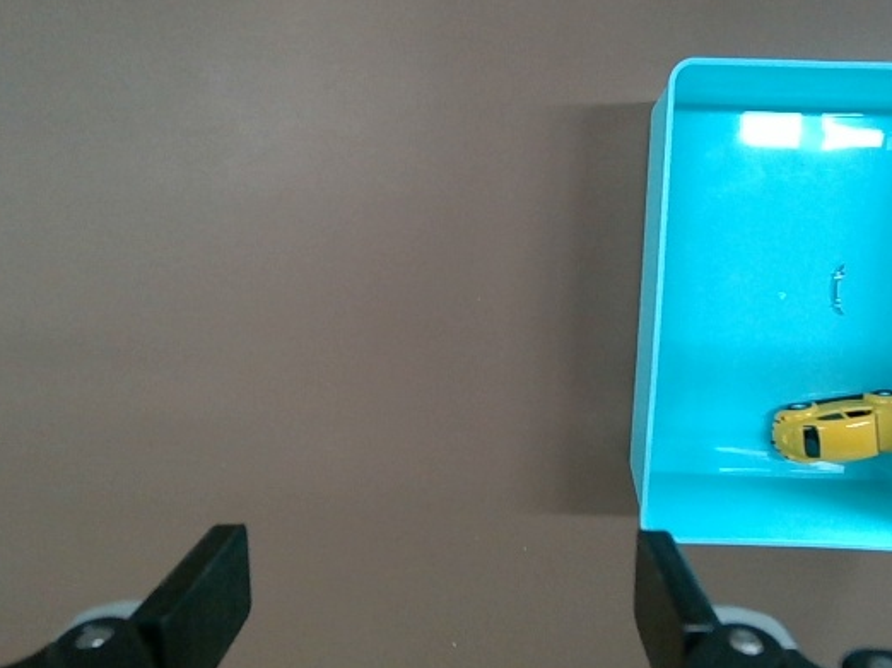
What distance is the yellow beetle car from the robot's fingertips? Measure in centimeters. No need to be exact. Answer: 44 cm
